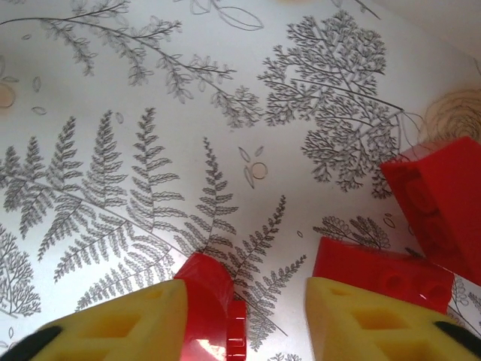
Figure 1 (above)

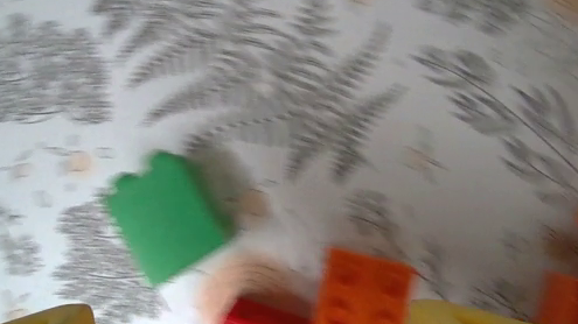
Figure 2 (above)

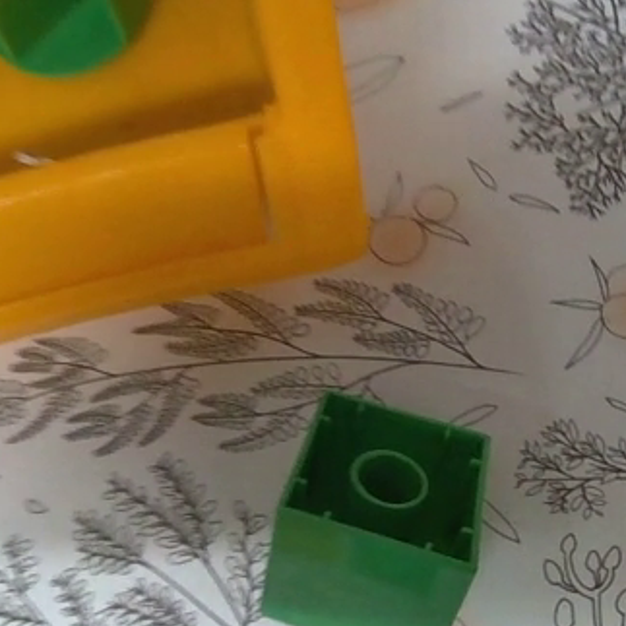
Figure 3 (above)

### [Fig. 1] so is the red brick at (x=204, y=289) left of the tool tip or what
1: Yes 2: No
1

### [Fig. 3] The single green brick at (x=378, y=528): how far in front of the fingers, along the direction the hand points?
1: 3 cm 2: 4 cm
1

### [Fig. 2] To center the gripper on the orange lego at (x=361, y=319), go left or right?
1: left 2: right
2

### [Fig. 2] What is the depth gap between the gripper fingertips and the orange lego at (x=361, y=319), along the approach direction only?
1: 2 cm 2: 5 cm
2

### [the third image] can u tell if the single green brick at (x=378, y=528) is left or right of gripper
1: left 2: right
2

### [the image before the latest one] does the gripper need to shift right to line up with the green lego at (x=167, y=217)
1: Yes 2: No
2

